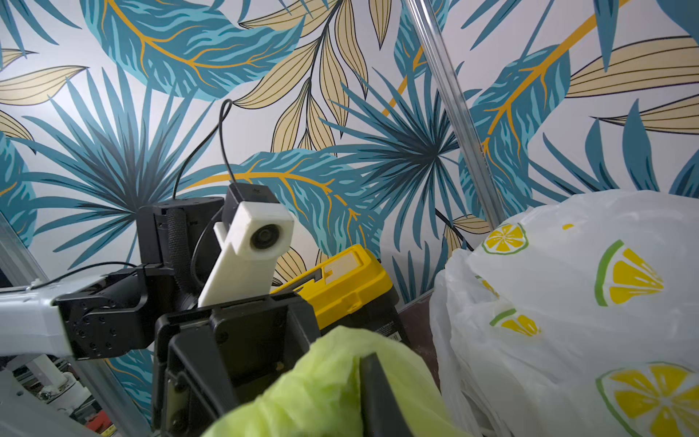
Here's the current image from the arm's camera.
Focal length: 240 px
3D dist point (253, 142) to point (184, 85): 17.5 cm.
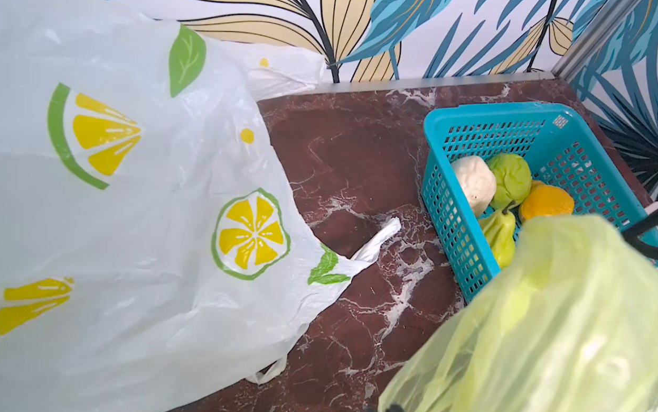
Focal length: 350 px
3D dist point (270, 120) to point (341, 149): 9.7 cm.
